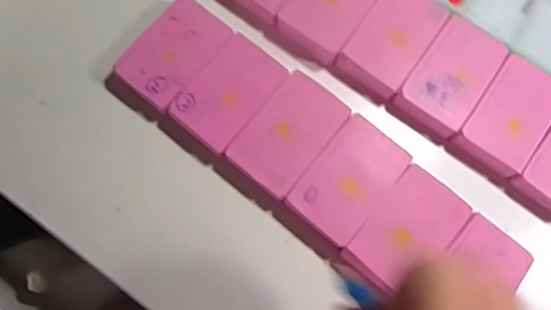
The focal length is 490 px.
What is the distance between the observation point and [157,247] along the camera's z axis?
29.3 centimetres

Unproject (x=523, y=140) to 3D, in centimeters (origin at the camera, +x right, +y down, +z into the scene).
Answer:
(15.0, -0.9, 29.5)

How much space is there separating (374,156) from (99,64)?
18.5 centimetres

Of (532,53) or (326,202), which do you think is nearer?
(326,202)

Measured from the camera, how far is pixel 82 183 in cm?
30.1

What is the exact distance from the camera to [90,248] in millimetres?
289

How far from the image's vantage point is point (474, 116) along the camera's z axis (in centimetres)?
29.8

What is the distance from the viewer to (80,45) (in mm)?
318

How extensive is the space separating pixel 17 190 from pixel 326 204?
7.31 inches

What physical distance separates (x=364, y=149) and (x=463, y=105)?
68mm

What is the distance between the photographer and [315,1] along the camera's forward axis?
311 millimetres

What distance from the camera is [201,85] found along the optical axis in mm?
297

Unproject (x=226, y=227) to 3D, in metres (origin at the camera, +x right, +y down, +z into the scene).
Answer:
(-0.030, 0.044, 0.297)

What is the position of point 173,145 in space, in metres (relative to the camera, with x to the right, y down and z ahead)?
(-0.064, -0.006, 0.306)

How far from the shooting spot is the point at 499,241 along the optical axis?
0.277 metres

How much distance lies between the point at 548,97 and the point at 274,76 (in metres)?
0.170

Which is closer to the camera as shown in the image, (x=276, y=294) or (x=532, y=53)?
(x=276, y=294)

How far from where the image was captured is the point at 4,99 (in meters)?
0.310

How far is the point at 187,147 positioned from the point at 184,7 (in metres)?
0.088

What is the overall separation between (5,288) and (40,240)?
40mm
